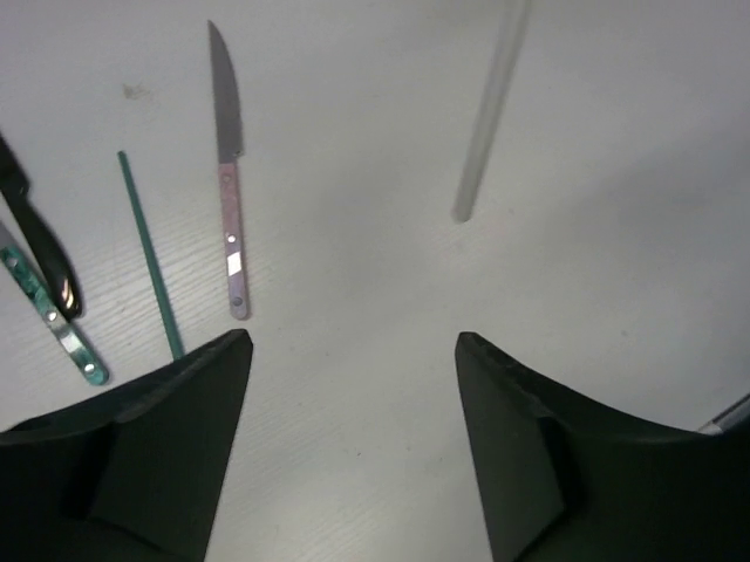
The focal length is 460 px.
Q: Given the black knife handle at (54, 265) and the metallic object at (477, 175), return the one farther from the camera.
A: The metallic object
